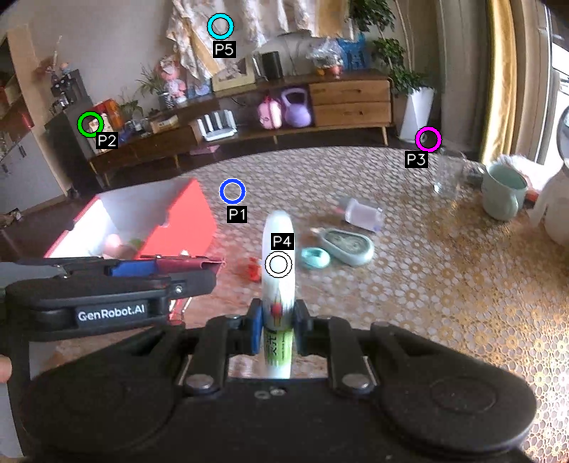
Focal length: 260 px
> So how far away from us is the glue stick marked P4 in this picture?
I'd estimate 0.4 feet.
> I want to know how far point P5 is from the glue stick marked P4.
It comes to 6.4 feet.
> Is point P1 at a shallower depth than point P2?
Yep
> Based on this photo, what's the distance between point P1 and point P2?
About 6.8 feet, straight-line.
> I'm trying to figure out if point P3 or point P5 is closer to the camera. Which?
Point P5.
